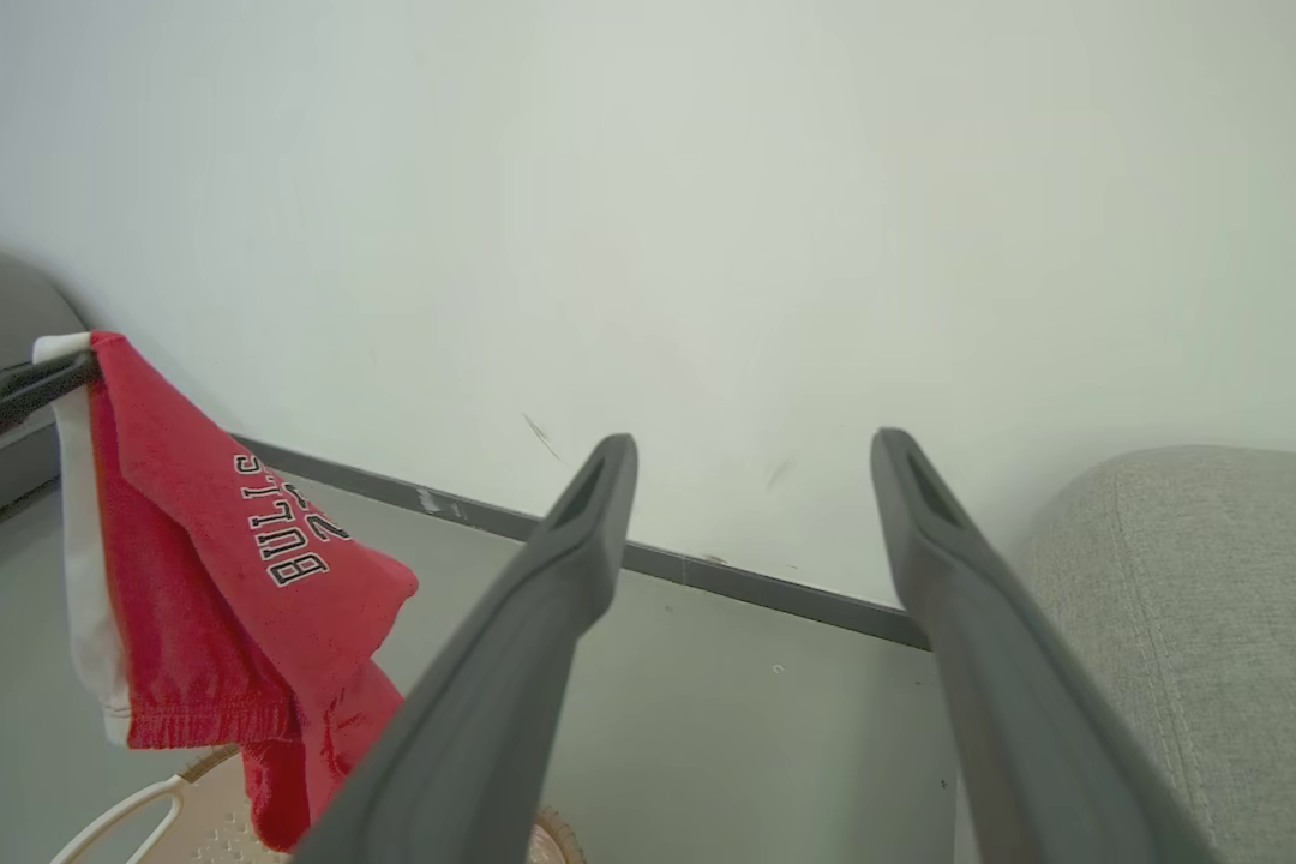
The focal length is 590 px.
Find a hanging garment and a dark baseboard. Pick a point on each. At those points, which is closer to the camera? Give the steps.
Hanging garment: at (217, 565), depth ≈ 22.2 cm
Dark baseboard: at (735, 576), depth ≈ 61.4 cm
Compare the depths: 22.2 < 61.4
Closer to the camera: hanging garment
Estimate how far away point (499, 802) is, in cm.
6.0
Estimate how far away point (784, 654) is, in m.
0.590
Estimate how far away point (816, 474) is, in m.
0.502
